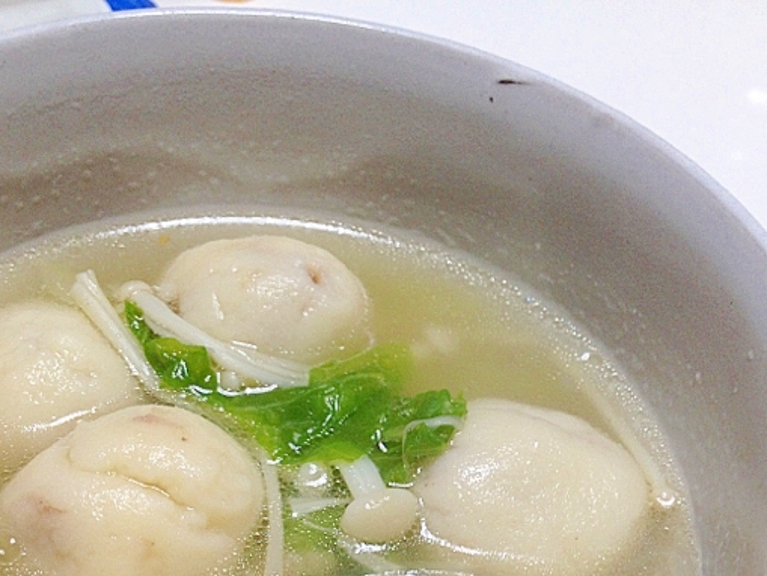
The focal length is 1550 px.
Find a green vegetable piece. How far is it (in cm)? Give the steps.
Position in the image: (321, 404)
Endpoints: (149, 362), (451, 438)
Apparent size = sqrt((451 - 149)^2 + (438 - 362)^2) = 311 px
True size: about 5.2 cm
Distance from the camera = focal length * true size / apparent size = 1550 * 5.2 / 311 = 25.9 cm
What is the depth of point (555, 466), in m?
0.249
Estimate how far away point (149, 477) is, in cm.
23.4
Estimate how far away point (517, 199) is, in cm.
27.5
